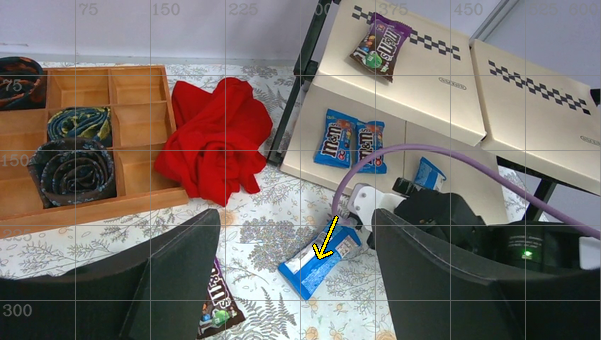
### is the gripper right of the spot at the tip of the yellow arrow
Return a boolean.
false

